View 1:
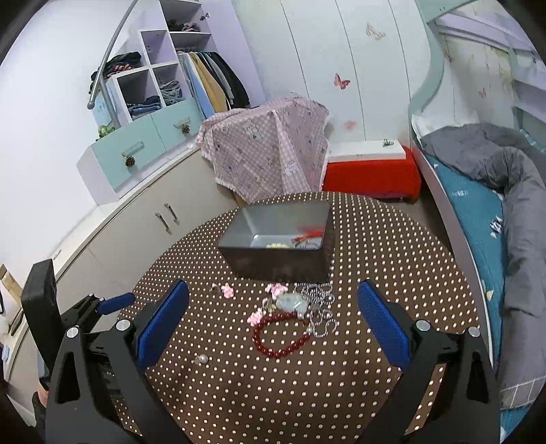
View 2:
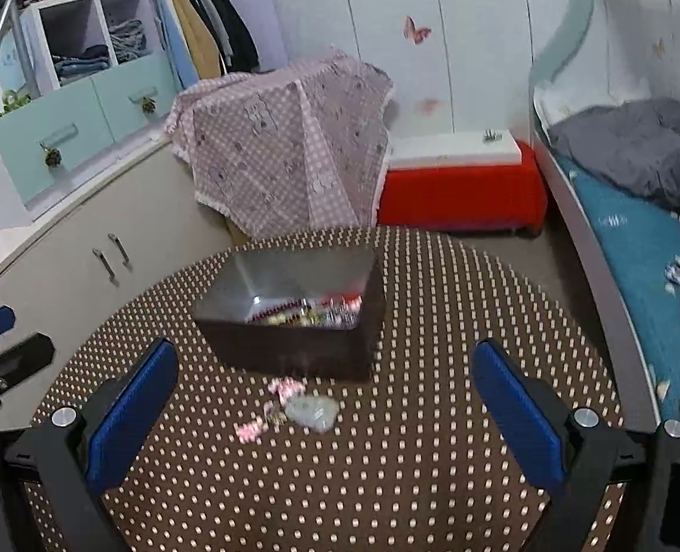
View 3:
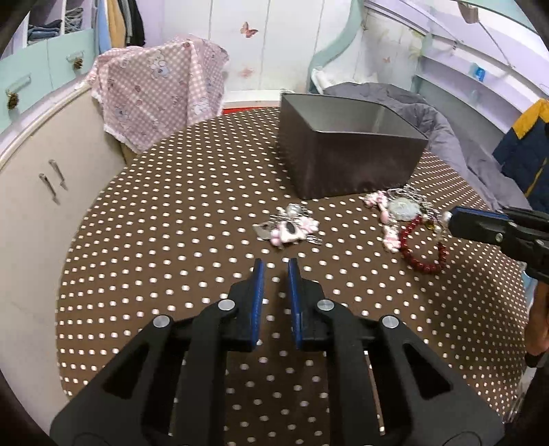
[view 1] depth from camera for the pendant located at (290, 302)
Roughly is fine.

Estimated at 24 cm.

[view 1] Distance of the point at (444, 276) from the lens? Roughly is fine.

It's 20 cm away.

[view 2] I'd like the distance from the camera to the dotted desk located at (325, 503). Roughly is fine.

Depth: 21 cm.

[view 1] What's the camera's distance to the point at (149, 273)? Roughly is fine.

Looks like 38 cm.

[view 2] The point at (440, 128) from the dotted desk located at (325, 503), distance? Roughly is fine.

I'd say 166 cm.

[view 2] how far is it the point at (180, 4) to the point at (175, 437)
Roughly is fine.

It's about 141 cm.

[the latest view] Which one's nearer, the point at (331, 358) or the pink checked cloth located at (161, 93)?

The point at (331, 358).

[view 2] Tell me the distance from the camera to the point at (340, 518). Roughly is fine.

I'd say 20 cm.

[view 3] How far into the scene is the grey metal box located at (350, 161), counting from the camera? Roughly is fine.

That's 17 cm.

